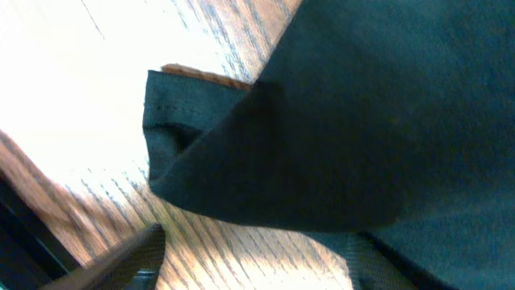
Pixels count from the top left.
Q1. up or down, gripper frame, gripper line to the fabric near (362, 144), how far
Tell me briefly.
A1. Should be 34 mm up.

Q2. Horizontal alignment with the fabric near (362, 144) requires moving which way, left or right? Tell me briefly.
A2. Right, judging by the image.

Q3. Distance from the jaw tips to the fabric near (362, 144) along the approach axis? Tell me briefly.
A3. 7 mm in the pointing direction.

